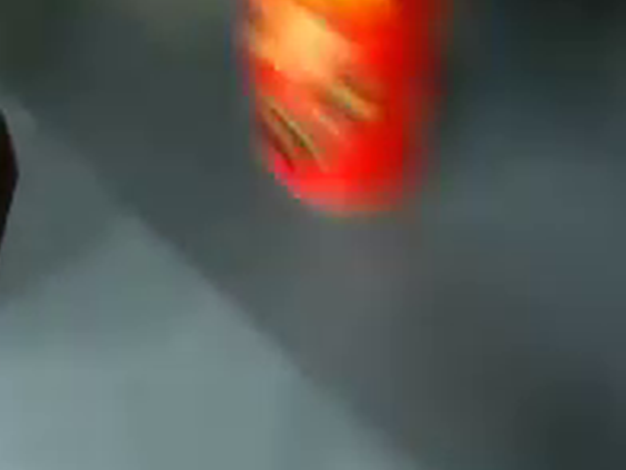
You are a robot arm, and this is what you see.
Measured in 3D, the distance from the spot at pixel (391, 455) to the spot at pixel (206, 407) is 7 centimetres.
The distance between the camera and the spot at pixel (266, 436) comes out to 36 centimetres.
The spot at pixel (308, 382) and the spot at pixel (455, 260) sit about 7 centimetres from each other.
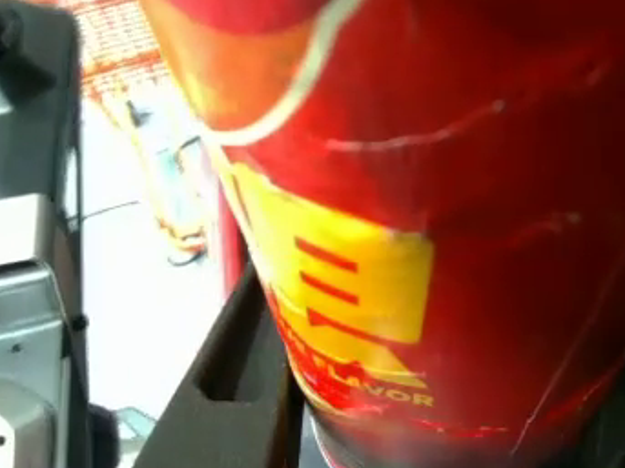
Measured in 3D, the distance from the spot at pixel (51, 137) to the spot at pixel (24, 228) is 7 centimetres.
The distance between the camera and the spot at pixel (46, 68) comes out to 45 centimetres.
The spot at pixel (104, 428) and the spot at pixel (2, 230) sit about 13 centimetres from each other.
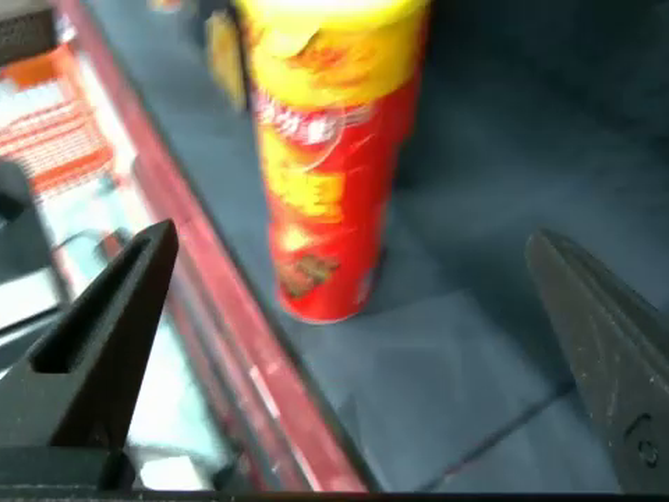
Measured in 3D, the distance from the spot at pixel (343, 313) to the spot at pixel (162, 241) is 21 centimetres.
The distance between the camera and the spot at pixel (516, 166) comes out to 40 centimetres.
The spot at pixel (410, 386) and the spot at pixel (516, 166) sit about 22 centimetres from each other.
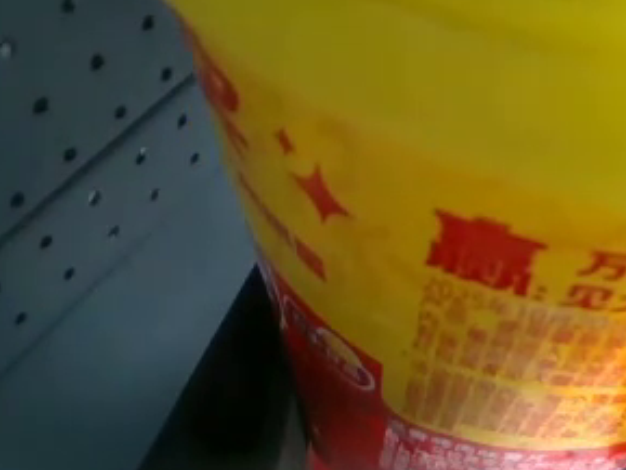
Measured in 3D, the distance from the spot at pixel (102, 167) to the spot at pixel (258, 447) is 22 centimetres.
The distance between the camera and the spot at pixel (258, 447) comes out to 8 centimetres.
The spot at pixel (105, 406) and the spot at pixel (276, 382) sit about 22 centimetres from each other.
